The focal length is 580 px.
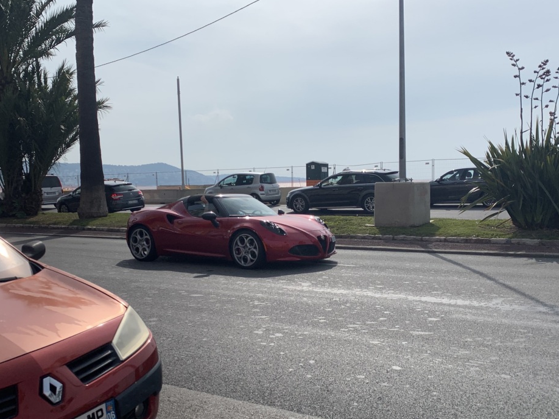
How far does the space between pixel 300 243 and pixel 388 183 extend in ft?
19.4

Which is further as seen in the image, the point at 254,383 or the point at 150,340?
the point at 254,383

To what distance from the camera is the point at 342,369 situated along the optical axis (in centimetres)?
440

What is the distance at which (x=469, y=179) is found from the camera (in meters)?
22.1

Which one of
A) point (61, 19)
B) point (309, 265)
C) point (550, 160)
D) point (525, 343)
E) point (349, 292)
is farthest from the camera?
point (61, 19)

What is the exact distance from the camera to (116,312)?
3.10 meters

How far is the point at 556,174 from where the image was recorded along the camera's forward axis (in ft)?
39.8

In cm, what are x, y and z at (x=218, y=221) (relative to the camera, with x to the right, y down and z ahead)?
(-103, 21, 982)

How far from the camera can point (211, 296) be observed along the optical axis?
7317mm

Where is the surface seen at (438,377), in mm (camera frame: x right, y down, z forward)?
(1155, 1226, 4153)

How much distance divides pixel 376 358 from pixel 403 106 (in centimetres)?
1360

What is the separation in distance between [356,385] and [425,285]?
3.94 metres

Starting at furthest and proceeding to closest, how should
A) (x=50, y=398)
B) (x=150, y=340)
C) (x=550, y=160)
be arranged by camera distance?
(x=550, y=160)
(x=150, y=340)
(x=50, y=398)

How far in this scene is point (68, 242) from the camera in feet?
48.8

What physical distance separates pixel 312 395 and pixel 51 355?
1.95 metres

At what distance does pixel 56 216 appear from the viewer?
21191 millimetres

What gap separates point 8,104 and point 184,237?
13257mm

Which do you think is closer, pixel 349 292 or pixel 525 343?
pixel 525 343

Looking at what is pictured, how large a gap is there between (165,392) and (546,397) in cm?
259

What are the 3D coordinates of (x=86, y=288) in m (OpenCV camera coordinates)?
(-1.14, 0.47, 3.42)

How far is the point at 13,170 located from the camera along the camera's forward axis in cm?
2157

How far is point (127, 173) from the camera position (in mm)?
43399

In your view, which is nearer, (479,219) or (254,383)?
(254,383)
